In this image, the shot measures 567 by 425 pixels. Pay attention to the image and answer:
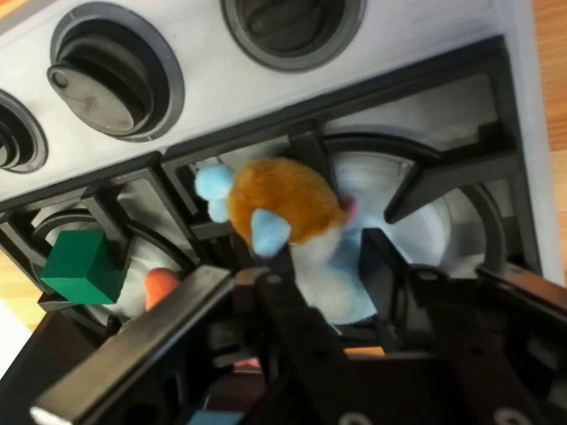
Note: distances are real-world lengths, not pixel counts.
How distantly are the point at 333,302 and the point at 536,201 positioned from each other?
89mm

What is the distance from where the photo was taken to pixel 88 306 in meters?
0.274

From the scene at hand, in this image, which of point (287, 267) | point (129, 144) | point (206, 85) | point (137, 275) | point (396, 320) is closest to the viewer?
point (396, 320)

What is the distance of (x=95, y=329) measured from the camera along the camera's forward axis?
0.917 ft

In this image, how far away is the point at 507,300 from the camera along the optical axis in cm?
11.6

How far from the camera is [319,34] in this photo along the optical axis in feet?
0.479

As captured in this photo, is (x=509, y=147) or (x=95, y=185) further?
(x=95, y=185)

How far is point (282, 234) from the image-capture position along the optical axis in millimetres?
150

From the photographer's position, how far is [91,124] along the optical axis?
17.8cm

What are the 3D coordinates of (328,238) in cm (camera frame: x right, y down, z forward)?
(1.6, 0.9, 15.6)

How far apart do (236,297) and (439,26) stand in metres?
0.106

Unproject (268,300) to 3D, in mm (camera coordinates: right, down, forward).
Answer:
(-4, 23, 111)

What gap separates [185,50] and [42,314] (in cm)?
27.7

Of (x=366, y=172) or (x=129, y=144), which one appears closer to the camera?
(x=366, y=172)

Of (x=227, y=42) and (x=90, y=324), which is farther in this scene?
(x=90, y=324)

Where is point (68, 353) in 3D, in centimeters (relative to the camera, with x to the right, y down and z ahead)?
(-16.5, 10.9, 32.4)

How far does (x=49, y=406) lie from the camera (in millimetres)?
77

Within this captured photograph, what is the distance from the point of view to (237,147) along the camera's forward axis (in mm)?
177

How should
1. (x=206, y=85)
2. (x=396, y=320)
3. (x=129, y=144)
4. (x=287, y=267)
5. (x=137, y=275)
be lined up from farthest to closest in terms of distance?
1. (x=137, y=275)
2. (x=129, y=144)
3. (x=206, y=85)
4. (x=287, y=267)
5. (x=396, y=320)

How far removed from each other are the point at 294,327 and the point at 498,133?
10.6cm

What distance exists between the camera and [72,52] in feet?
0.544

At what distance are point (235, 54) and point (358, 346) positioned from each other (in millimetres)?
154

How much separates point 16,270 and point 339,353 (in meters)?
0.305
